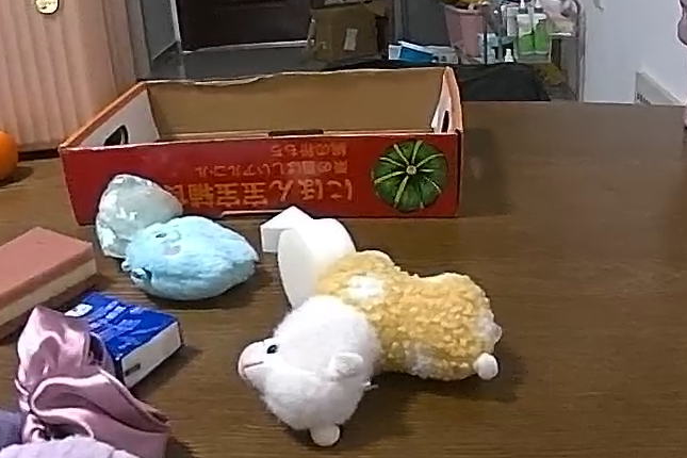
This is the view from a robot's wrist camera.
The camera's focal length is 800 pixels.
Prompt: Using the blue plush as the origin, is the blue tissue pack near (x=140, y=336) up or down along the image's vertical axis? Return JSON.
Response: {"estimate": "down"}

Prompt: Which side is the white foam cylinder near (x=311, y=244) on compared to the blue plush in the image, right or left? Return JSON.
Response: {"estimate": "right"}

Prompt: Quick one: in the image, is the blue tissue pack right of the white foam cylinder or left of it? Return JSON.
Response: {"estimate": "left"}

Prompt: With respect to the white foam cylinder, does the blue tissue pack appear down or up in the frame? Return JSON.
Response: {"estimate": "down"}

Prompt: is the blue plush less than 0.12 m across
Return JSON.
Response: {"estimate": true}

